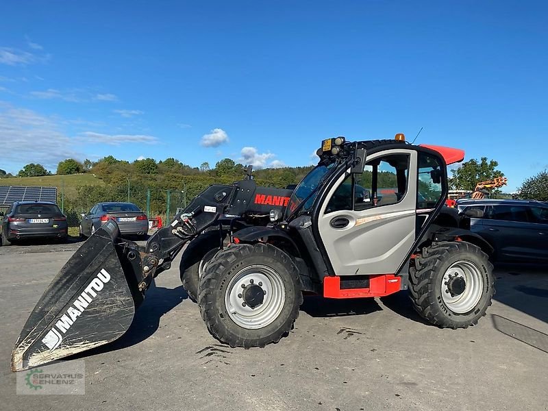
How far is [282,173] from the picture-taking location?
8930 millimetres

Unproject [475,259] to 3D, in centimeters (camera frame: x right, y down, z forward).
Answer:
(270, 73, 557)

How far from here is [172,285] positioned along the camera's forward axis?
25.8 feet

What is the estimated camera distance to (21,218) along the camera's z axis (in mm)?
13852

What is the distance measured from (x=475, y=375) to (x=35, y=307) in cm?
430

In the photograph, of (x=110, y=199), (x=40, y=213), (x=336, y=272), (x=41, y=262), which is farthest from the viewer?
(x=110, y=199)

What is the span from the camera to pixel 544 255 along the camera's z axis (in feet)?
31.6

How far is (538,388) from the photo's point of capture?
3775mm

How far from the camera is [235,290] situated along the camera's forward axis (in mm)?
4699

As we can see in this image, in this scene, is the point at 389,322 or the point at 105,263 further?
the point at 389,322

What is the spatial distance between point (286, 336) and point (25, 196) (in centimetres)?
2116

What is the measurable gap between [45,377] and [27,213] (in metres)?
12.0

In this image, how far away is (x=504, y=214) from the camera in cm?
1009

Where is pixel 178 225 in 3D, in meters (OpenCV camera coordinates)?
(-1.20, 0.25, 5.21)

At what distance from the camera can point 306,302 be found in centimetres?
662

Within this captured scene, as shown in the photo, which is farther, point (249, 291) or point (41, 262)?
point (41, 262)

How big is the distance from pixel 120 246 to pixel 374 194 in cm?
322

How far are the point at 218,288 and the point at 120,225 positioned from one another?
11.8m

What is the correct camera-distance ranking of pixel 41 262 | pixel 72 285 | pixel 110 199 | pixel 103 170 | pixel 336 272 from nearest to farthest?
pixel 72 285, pixel 336 272, pixel 41 262, pixel 110 199, pixel 103 170

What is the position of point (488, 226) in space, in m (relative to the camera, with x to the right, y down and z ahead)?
(5.15, 0.50, 9.99)

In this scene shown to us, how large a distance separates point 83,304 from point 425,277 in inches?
158

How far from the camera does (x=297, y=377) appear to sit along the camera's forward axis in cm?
392

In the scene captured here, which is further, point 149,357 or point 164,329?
point 164,329
